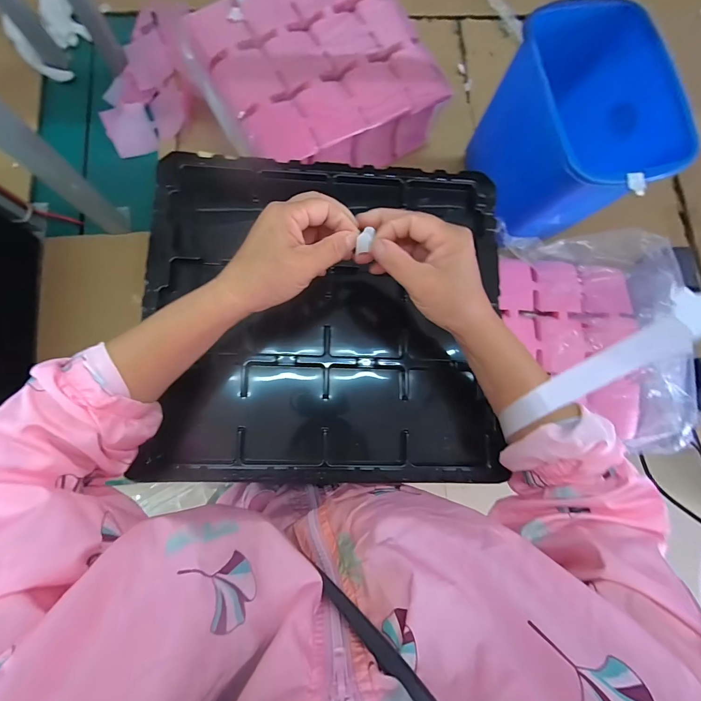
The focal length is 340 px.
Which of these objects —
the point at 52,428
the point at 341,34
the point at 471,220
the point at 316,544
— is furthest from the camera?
the point at 341,34

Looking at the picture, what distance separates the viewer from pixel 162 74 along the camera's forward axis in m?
0.60

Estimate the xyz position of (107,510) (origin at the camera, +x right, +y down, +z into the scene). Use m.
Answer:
(-0.157, 0.103, 0.210)

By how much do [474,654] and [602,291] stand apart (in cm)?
58.7

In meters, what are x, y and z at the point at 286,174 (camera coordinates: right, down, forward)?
(-0.072, -0.193, 0.364)

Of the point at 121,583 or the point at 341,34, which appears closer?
the point at 121,583

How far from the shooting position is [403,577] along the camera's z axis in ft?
0.71

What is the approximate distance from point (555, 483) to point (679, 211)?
2.293ft

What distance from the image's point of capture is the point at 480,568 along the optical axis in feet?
0.71

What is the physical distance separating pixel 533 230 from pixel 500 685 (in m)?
0.61

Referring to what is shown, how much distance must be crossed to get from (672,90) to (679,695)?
605 mm

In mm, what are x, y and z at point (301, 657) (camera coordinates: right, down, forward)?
(-25, 152, 168)

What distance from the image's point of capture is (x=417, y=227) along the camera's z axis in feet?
0.85

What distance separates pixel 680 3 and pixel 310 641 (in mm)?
2103

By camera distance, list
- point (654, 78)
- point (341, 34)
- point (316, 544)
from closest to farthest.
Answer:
point (316, 544) < point (654, 78) < point (341, 34)

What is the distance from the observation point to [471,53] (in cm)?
73.8

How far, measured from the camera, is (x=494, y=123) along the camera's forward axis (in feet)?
1.81

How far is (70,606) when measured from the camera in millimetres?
152

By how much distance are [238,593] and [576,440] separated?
0.26 metres

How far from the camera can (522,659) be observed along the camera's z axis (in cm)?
18.3

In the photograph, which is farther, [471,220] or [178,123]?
[178,123]

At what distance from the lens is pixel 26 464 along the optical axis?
7.71 inches

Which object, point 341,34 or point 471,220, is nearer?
point 471,220
